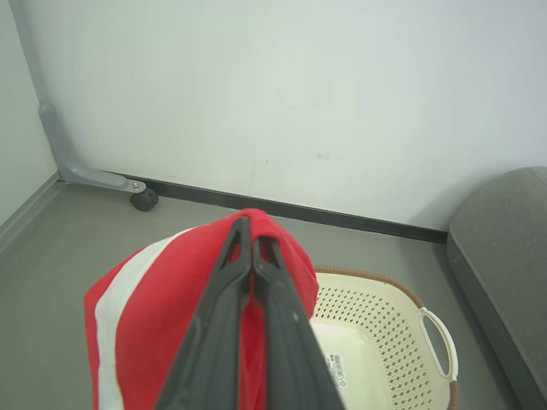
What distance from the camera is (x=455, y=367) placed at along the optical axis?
0.403 meters

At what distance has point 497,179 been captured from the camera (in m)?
0.683

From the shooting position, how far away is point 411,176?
714 millimetres

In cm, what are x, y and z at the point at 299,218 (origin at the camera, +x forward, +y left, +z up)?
(80.3, -7.5, -4.0)

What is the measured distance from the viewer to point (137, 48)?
532 millimetres

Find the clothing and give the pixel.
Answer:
(150, 307)

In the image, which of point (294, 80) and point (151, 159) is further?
point (151, 159)

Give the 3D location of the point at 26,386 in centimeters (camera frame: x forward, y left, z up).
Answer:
(37.5, 39.2, -28.9)

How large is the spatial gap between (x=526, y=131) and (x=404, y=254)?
0.387 meters

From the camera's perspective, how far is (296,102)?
0.603 metres

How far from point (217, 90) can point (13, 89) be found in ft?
1.304

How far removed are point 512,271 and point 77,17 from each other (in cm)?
97.7

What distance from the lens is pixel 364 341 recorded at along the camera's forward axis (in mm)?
568

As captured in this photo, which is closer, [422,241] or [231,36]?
[231,36]

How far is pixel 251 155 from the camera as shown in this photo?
0.688m

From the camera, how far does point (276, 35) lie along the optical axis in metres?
0.523

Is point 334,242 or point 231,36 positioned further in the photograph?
point 334,242

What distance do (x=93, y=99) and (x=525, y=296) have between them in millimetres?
967
